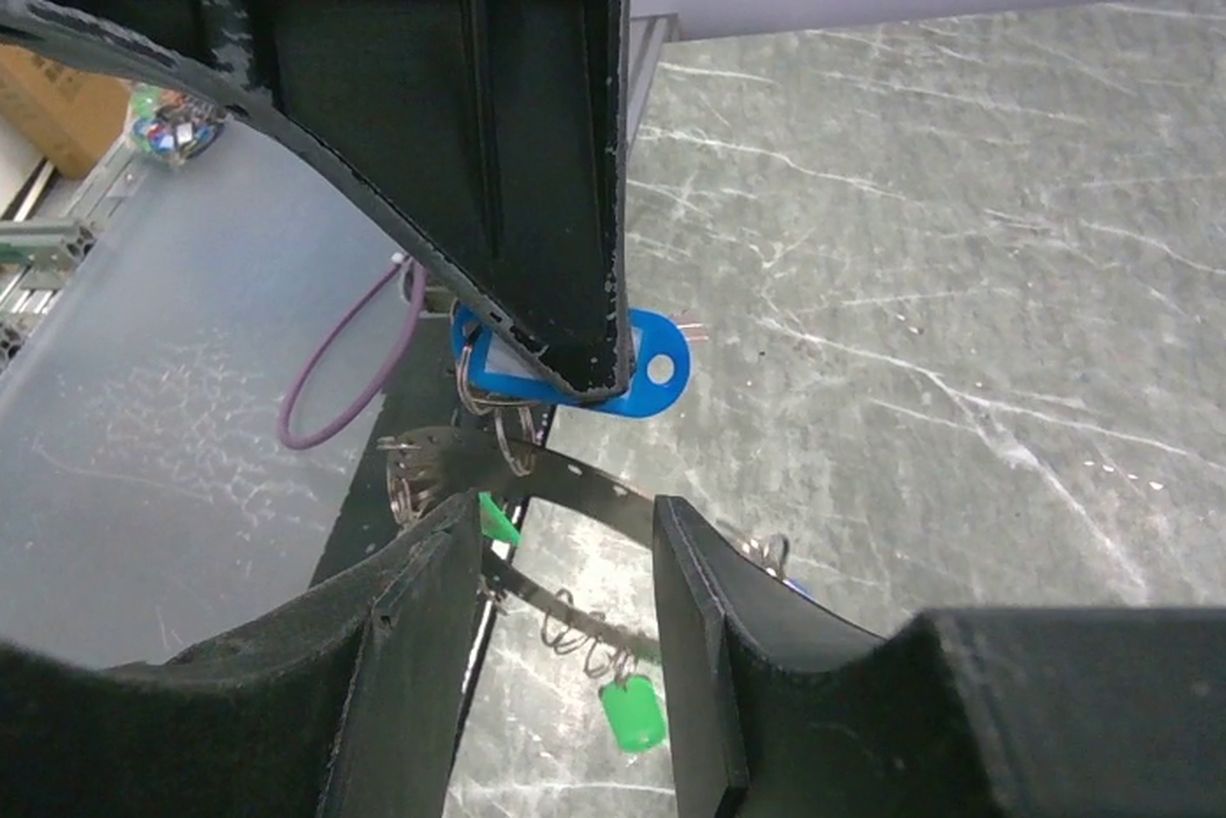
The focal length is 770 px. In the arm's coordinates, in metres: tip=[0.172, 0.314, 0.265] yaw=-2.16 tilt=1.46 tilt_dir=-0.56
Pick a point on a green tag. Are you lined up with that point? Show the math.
Green tag: pixel (632, 713)
Spot straight below the gripper: (709, 755)
Error right in the image ≈ -0.036 m
Error up in the image ≈ 0.019 m
Image right, in the arm's axes = (cos(yaw), sin(yaw)) = (cos(-2.16), sin(-2.16)) = (-0.556, -0.831)
Image up, in the arm's axes = (-sin(yaw), cos(yaw)) = (0.831, -0.556)
Move = error right · image right + error up · image up = -0.036 · (-0.556, -0.831) + 0.019 · (0.831, -0.556) = (0.036, 0.019) m
Target = tip + move = (0.172, 0.314) + (0.036, 0.019) = (0.208, 0.333) m
Length of the move = √(0.036² + 0.019²) = 0.041 m
Lined up (within 0.02 m)? 0.041 ≥ 0.02, so no
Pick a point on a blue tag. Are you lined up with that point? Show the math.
Blue tag: pixel (644, 380)
Spot straight below the gripper: (709, 755)
Error right in the image ≈ 0.017 m, ignoring height (the point only appears left of the landing spot because of the viewpoint)
Error up in the image ≈ 0.026 m
Image right, in the arm's axes = (cos(yaw), sin(yaw)) = (cos(-2.16), sin(-2.16)) = (-0.556, -0.831)
Image up, in the arm's axes = (-sin(yaw), cos(yaw)) = (0.831, -0.556)
Move = error right · image right + error up · image up = 0.017 · (-0.556, -0.831) + 0.026 · (0.831, -0.556) = (0.012, -0.029) m
Target = tip + move = (0.172, 0.314) + (0.012, -0.029) = (0.184, 0.285) m
Length of the move = √(0.012² + (-0.029)²) = 0.031 m
Lined up (within 0.02 m)? 0.031 ≥ 0.02, so no
